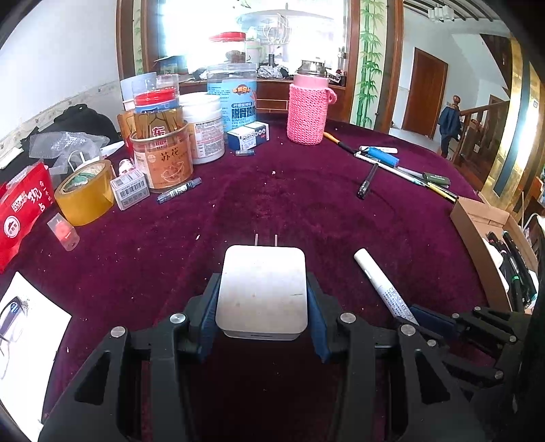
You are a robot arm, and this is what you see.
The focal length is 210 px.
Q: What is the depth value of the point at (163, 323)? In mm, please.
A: Around 70mm.
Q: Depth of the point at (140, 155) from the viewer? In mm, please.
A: I'd estimate 230mm.
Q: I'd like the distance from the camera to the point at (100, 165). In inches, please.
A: About 9.6in.
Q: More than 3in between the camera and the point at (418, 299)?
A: Yes.
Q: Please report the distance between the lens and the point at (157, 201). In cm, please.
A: About 25.0cm from the camera.
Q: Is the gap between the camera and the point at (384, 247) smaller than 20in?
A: Yes.
